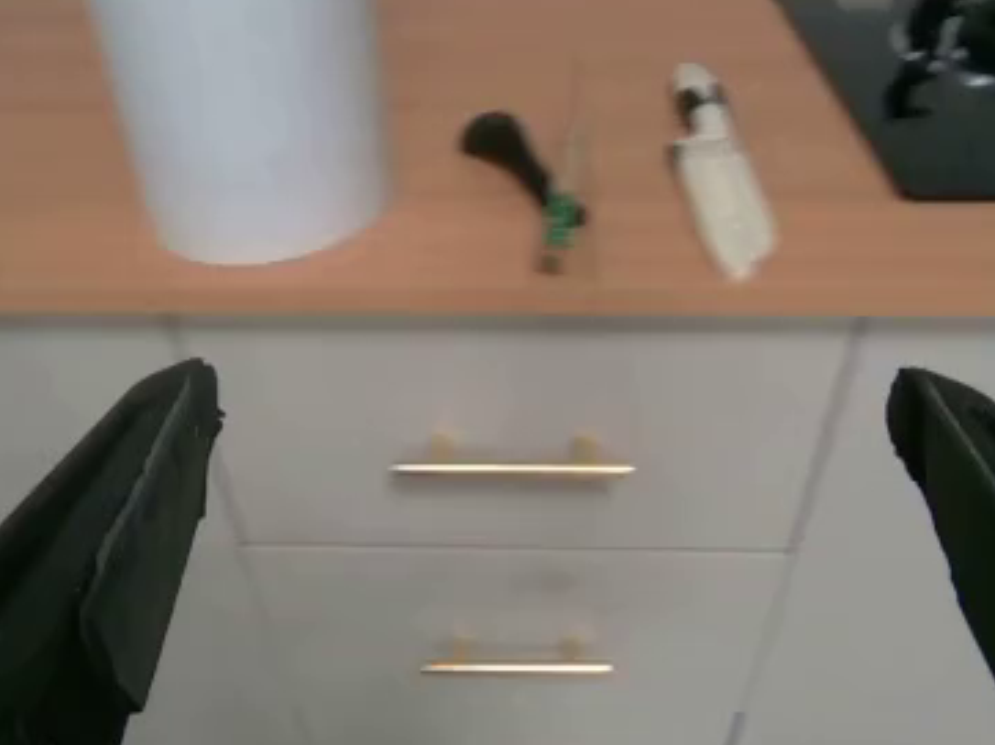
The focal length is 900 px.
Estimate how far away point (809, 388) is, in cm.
51.7
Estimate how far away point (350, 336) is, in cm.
50.0
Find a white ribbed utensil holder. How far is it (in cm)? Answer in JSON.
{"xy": [235, 78], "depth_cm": 41.7}
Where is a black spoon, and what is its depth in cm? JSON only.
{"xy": [509, 149], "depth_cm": 54.5}
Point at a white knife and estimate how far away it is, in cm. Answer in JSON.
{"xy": [718, 171], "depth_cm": 53.0}
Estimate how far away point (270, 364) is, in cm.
51.6
